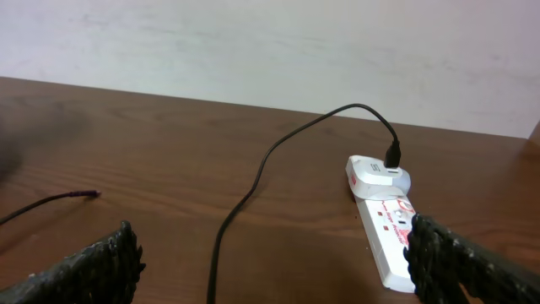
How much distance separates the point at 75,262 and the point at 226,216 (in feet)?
0.859

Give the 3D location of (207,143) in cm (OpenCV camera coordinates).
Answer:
(-10.1, -1.3, 46.7)

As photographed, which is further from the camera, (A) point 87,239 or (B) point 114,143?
(B) point 114,143

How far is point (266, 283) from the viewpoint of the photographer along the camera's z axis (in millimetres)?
260

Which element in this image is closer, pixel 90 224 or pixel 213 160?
pixel 90 224

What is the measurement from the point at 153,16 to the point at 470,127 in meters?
0.722

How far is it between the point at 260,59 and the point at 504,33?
1.548 feet

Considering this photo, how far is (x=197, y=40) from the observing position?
1.826ft

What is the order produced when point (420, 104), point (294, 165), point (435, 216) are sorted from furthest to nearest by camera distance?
point (420, 104), point (294, 165), point (435, 216)

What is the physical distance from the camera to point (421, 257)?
3.24 inches

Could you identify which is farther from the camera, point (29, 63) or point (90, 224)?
point (29, 63)

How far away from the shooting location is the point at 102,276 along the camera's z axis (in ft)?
0.250

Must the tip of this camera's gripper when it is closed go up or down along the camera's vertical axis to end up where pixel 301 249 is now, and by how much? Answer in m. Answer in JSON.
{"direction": "down", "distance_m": 0.073}

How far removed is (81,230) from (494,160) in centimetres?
65.6

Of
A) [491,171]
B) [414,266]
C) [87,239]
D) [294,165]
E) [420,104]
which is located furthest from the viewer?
[420,104]

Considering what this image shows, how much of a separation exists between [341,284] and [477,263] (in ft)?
0.746

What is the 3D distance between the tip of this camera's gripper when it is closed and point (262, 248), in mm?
211

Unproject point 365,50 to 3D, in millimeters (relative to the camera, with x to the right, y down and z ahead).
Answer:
(197, -202, 547)

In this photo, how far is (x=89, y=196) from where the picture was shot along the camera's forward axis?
339mm

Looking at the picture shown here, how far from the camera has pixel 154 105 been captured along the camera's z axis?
57.6cm

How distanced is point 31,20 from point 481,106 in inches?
38.16

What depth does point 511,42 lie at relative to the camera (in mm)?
524

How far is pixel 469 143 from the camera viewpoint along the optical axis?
553 millimetres

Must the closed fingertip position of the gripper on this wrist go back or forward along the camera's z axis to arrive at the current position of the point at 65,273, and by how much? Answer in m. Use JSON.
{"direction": "back", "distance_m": 0.028}

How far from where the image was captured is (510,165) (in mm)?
488

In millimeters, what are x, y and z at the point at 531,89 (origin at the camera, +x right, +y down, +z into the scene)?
(550, -128, 564)

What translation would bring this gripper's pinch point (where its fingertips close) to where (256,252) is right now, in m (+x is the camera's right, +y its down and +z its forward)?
(-0.012, 0.072, 0.195)
